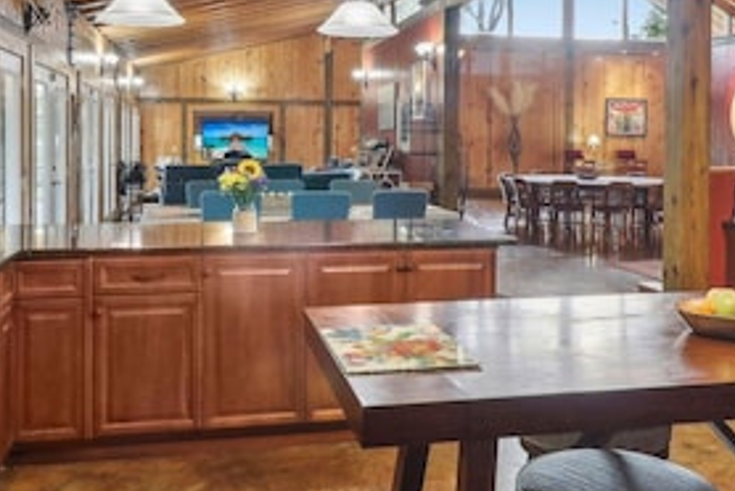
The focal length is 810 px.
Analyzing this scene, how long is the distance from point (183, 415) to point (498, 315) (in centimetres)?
166

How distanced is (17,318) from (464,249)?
1.84 meters

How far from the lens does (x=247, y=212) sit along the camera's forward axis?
3767 mm

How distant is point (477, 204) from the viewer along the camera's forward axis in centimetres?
1284

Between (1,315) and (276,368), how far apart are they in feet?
3.59

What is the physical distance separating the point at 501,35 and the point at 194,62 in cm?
601

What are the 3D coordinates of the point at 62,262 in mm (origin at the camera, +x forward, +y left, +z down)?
(3222, 1200, 54)

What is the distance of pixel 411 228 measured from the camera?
159 inches

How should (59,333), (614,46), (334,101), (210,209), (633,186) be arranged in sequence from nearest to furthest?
(59,333), (210,209), (633,186), (614,46), (334,101)

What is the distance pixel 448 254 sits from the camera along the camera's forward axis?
362 cm

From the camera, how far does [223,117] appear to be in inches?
608

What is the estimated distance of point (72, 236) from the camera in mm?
3588

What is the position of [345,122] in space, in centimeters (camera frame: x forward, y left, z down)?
(1608, 46, -250)

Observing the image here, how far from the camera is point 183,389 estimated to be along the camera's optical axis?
11.2ft

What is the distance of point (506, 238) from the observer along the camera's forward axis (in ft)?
11.8

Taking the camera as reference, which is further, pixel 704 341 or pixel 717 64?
pixel 717 64

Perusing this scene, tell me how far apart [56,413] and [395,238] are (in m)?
1.54

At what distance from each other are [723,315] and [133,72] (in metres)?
12.0

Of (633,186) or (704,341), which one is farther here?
(633,186)

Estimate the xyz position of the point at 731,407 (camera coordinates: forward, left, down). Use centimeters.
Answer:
(173, -73, 31)

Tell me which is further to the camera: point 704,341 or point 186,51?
point 186,51

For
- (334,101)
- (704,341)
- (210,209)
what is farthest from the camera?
(334,101)

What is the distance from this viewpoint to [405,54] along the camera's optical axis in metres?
14.3
